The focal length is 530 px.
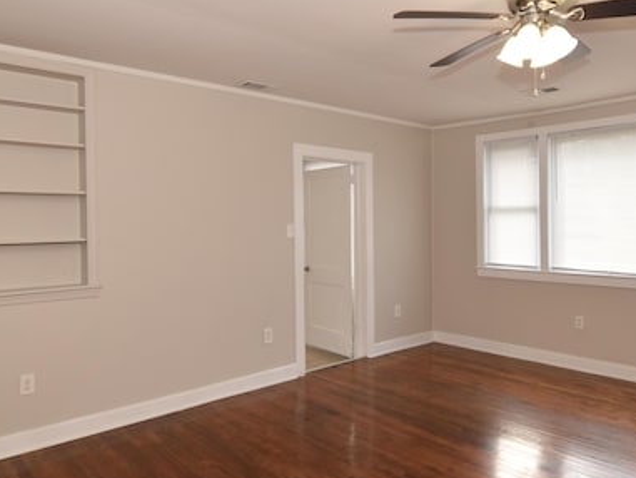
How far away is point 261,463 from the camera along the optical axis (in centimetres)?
312

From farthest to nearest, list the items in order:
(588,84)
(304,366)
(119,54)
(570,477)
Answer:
1. (304,366)
2. (588,84)
3. (119,54)
4. (570,477)

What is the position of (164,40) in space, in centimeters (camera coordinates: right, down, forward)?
(-90, -117, 316)

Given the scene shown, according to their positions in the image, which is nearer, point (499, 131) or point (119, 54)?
point (119, 54)

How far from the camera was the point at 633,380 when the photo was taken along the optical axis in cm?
449

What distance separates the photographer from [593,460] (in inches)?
120

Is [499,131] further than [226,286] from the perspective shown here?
Yes

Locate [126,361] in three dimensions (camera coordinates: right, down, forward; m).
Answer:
(-1.34, 0.86, 3.80)

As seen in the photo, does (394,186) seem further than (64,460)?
Yes

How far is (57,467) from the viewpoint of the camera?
316 centimetres

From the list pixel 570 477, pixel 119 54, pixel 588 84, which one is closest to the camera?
pixel 570 477

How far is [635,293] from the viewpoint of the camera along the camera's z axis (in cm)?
447

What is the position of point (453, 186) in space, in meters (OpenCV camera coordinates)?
(1.50, -0.59, 5.81)

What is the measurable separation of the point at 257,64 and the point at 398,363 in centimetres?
311

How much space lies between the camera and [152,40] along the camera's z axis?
3165mm

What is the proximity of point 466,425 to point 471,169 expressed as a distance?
294 centimetres

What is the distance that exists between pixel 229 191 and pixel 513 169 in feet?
9.58

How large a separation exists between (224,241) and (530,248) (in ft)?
9.93

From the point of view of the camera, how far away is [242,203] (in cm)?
441

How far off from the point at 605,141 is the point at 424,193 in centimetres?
191

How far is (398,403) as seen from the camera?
4059 mm

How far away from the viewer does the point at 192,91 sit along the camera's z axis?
4084mm

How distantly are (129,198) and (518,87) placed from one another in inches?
122
